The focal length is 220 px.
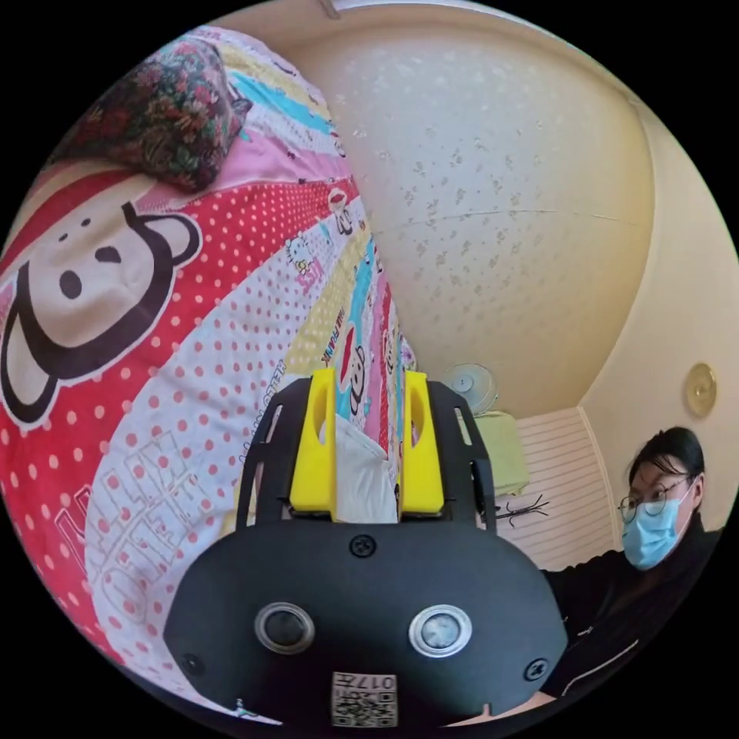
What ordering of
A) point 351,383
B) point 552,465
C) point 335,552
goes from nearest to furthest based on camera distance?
point 335,552 < point 351,383 < point 552,465

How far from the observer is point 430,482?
0.223ft

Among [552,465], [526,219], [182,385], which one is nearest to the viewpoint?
[182,385]

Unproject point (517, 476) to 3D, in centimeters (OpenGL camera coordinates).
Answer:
(179.3, -122.3, -215.3)

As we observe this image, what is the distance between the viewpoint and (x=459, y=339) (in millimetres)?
1765

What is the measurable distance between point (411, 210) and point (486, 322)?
107.0 centimetres

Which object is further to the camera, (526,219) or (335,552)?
(526,219)

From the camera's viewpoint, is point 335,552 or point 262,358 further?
point 262,358

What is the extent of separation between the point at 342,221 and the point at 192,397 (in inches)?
30.51

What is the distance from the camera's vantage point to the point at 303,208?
39.7cm

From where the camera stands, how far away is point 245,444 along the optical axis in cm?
19.7

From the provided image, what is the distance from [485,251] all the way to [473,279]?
22.1 centimetres

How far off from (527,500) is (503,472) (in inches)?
24.55

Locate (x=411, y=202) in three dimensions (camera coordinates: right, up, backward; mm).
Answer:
(227, 996, -996)

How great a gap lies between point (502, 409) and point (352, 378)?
273.7 centimetres

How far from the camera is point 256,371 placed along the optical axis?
0.24 m

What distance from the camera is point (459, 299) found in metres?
1.49

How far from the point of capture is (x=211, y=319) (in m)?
0.18

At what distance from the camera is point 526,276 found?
4.166 ft

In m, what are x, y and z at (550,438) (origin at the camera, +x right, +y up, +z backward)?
(2.573, -0.882, -2.439)

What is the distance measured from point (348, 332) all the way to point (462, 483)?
54.2 centimetres

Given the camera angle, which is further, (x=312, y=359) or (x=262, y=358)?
(x=312, y=359)

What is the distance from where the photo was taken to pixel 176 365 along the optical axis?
13.6 centimetres
